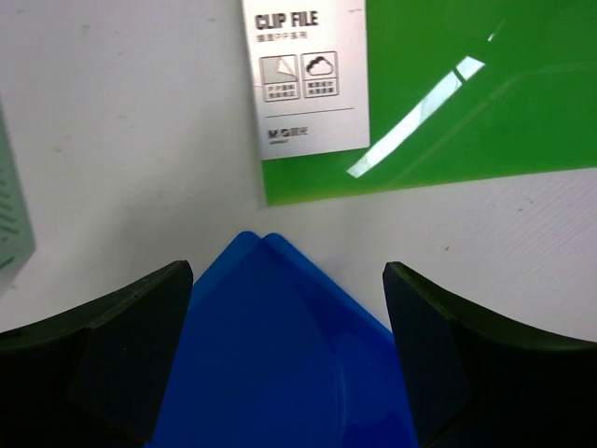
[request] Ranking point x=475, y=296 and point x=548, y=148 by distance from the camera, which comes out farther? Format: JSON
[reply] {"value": "point x=475, y=296"}
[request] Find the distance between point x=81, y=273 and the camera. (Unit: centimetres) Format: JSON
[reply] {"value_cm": 20.5}
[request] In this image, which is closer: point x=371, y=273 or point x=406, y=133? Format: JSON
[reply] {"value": "point x=406, y=133"}
